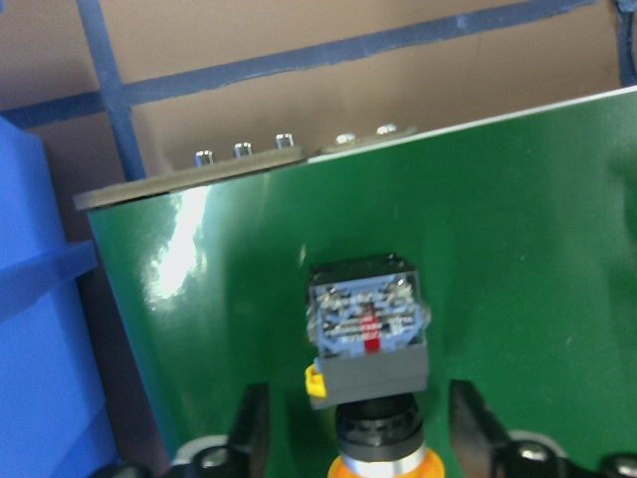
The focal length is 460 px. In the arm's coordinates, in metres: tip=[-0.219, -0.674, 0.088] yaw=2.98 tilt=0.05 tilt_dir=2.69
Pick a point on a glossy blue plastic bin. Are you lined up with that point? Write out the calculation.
Glossy blue plastic bin: pixel (56, 433)
Going straight down, the gripper lands at: (356, 406)
Offset right in the picture ≈ -0.118 m
Offset up in the picture ≈ -0.019 m
Picture right, in the arm's axes = (cos(yaw), sin(yaw)) = (cos(2.98), sin(2.98)) = (-0.987, 0.161)
Picture up, in the arm's axes = (-sin(yaw), cos(yaw)) = (-0.161, -0.987)
Move = offset right × picture right + offset up × picture up = -0.118 × (-0.987, 0.161) + (-0.019) × (-0.161, -0.987) = (0.120, 0.000) m
Goal = tip + move = (-0.219, -0.674) + (0.120, 0.000) = (-0.099, -0.674) m
Length of the move = √(0.120² + 0.000²) = 0.120 m
Lined up (within 0.02 m)? 0.120 ≥ 0.02, so no
